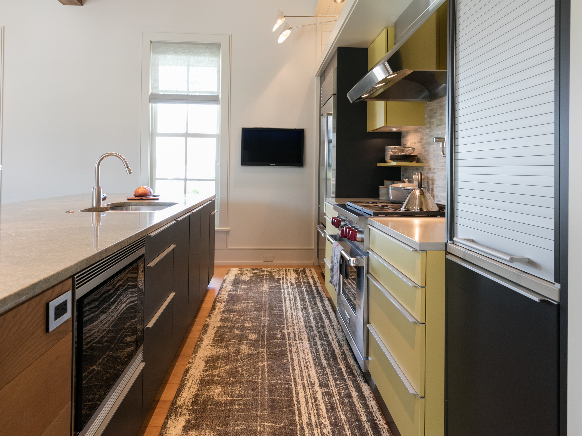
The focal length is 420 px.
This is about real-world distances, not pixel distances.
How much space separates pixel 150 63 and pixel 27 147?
5.71 ft

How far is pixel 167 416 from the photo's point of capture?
1.80 metres

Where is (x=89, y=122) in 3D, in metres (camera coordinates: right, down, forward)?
(-2.35, -1.12, 4.94)

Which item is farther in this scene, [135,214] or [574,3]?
[135,214]

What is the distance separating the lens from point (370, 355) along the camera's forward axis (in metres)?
2.09

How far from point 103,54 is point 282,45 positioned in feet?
6.80

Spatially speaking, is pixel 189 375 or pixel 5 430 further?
pixel 189 375

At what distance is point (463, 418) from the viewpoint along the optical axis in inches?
49.4

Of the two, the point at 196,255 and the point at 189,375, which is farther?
the point at 196,255

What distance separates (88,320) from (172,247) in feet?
3.40

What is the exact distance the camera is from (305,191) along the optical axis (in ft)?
16.7

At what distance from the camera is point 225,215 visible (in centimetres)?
506

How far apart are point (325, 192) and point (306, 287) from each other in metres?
1.02

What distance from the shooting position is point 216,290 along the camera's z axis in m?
3.88

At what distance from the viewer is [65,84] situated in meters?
4.90

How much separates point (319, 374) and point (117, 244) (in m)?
1.37

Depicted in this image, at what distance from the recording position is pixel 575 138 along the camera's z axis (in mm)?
762

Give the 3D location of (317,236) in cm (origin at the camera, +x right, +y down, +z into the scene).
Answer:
(32, 22, 491)

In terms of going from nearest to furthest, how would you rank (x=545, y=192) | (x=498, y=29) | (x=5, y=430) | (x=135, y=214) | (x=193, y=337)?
1. (x=5, y=430)
2. (x=545, y=192)
3. (x=498, y=29)
4. (x=135, y=214)
5. (x=193, y=337)

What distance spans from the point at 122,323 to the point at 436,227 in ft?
4.12

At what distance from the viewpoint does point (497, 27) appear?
3.53 feet

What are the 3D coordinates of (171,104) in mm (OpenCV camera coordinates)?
(-1427, -1349, 5024)

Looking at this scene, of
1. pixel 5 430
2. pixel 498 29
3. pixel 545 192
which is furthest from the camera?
pixel 498 29
